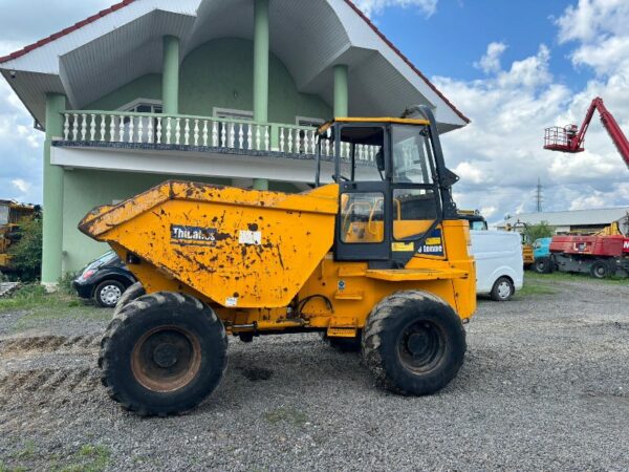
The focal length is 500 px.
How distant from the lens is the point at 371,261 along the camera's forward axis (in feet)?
17.7

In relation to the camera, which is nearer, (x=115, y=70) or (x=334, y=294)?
(x=334, y=294)

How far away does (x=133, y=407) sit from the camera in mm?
4215

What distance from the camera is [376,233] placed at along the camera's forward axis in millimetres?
5406

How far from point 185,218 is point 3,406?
2364mm

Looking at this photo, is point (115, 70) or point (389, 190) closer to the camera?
point (389, 190)

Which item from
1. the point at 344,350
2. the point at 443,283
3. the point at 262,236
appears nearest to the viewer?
the point at 262,236

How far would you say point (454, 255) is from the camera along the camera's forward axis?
565cm

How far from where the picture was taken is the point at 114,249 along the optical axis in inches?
189

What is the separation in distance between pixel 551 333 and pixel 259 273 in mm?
6181

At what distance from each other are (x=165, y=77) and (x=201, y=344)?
1100 centimetres

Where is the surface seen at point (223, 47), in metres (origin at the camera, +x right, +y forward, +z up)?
(-3.03, 16.84, 6.30)

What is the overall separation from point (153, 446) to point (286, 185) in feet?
45.0

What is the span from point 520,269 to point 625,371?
7423 millimetres

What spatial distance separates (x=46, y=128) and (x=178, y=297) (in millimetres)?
10280

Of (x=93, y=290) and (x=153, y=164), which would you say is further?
(x=153, y=164)

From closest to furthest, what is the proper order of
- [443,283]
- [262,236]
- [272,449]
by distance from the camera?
1. [272,449]
2. [262,236]
3. [443,283]

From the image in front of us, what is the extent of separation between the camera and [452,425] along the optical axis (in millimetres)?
4254

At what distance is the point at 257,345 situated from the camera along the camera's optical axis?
7.03m

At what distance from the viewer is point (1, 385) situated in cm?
517

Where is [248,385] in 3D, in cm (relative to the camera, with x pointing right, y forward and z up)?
(-68, 526, -156)

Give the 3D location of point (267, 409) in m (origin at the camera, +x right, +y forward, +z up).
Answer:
(-0.42, 4.55, -1.57)

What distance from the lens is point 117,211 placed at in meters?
4.30
